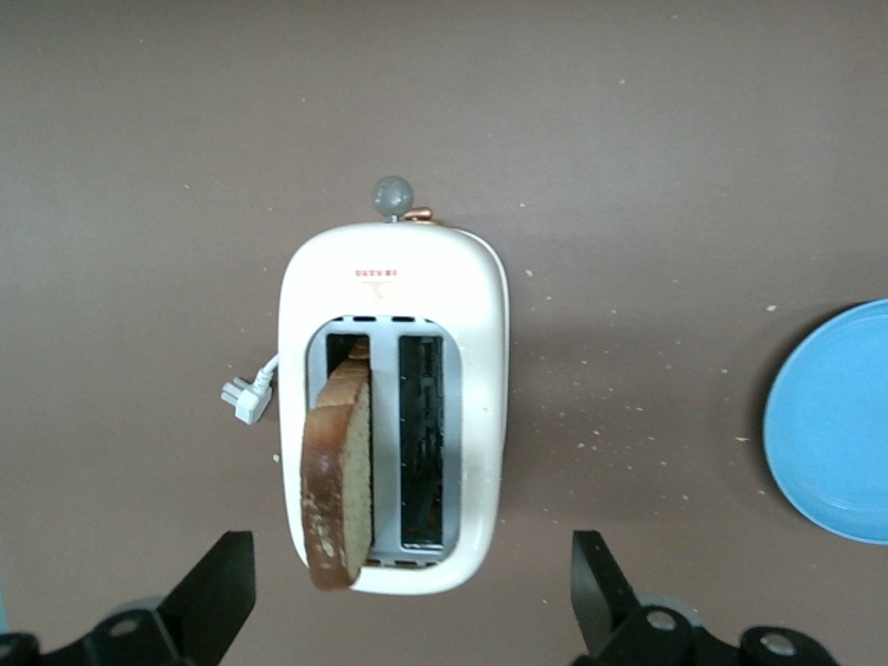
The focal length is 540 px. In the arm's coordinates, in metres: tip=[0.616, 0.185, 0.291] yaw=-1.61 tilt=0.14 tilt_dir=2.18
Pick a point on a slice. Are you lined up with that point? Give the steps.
Slice: at (337, 509)
Going straight down, the gripper lands at: (457, 409)
Error right in the image ≈ -0.048 m
Error up in the image ≈ -0.026 m
Image right, in the arm's axes = (cos(yaw), sin(yaw)) = (cos(-1.61), sin(-1.61)) = (-0.039, -0.999)
Image up, in the arm's axes = (-sin(yaw), cos(yaw)) = (0.999, -0.039)
Move = error right × image right + error up × image up = -0.048 × (-0.039, -0.999) + (-0.026) × (0.999, -0.039) = (-0.024, 0.049) m
Target = tip + move = (0.616, 0.185) + (-0.024, 0.049) = (0.592, 0.234) m
Distance to move = √((-0.024)² + 0.049²) = 0.055 m
Lined up (within 0.02 m)? 0.055 ≥ 0.02, so no
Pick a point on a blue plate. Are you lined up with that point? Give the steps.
Blue plate: at (827, 401)
Going straight down, the gripper lands at: (457, 409)
Error right in the image ≈ 0.283 m
Error up in the image ≈ -0.040 m
Image right, in the arm's axes = (cos(yaw), sin(yaw)) = (cos(-1.61), sin(-1.61)) = (-0.039, -0.999)
Image up, in the arm's axes = (-sin(yaw), cos(yaw)) = (0.999, -0.039)
Move = error right × image right + error up × image up = 0.283 × (-0.039, -0.999) + (-0.040) × (0.999, -0.039) = (-0.051, -0.281) m
Target = tip + move = (0.616, 0.185) + (-0.051, -0.281) = (0.565, -0.096) m
Distance to move = √((-0.051)² + (-0.281)²) = 0.286 m
Lined up (within 0.02 m)? 0.286 ≥ 0.02, so no
